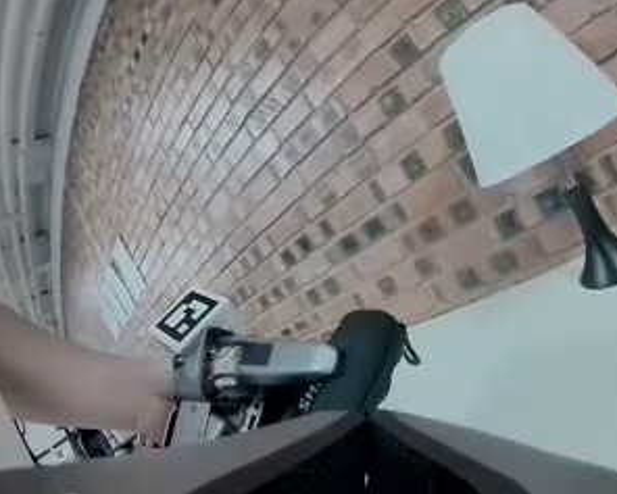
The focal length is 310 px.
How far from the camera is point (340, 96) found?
1.958ft

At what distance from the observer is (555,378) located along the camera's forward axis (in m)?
0.239

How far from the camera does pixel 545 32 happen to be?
0.238 m

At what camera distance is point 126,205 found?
1.373 metres

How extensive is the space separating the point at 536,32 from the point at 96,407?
22.08 inches

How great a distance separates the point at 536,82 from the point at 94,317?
332.0 cm

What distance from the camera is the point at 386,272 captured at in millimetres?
656

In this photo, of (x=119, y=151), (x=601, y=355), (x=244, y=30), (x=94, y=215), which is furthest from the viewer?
(x=94, y=215)

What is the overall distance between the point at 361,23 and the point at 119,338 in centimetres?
256.3

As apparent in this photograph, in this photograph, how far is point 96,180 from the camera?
1539mm

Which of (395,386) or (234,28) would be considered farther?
(234,28)

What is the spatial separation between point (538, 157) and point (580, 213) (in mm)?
144

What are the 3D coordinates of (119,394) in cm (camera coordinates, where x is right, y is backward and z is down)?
(-16.8, -24.7, 12.5)

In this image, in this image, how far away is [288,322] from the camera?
91.5 centimetres

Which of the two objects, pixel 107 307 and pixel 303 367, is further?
pixel 107 307

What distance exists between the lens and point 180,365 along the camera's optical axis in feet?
0.792

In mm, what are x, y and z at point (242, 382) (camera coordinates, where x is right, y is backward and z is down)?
(-54, -238, 106)

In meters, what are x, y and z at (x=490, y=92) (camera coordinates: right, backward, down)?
(0.193, -0.289, -0.174)

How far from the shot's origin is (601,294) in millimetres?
287

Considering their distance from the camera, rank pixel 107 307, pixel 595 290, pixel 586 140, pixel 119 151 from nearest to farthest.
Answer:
pixel 595 290
pixel 586 140
pixel 119 151
pixel 107 307

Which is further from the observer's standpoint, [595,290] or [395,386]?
[395,386]

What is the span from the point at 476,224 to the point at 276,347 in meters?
0.440

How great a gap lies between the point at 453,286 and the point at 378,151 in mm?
306
